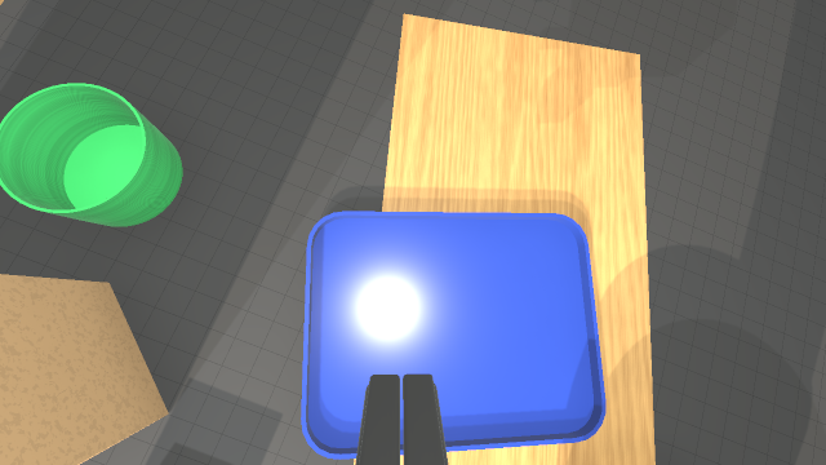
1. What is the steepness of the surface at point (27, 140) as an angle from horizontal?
88 deg
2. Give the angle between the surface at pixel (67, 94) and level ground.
88 deg
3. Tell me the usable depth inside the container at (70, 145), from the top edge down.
4.6 centimetres
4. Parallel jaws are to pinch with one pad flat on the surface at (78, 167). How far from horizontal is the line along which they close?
90 deg
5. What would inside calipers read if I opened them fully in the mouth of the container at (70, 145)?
7.8 centimetres
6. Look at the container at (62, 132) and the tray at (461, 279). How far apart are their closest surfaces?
10.1 centimetres
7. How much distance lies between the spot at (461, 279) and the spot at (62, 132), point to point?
29.2 centimetres
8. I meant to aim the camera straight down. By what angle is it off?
13 deg
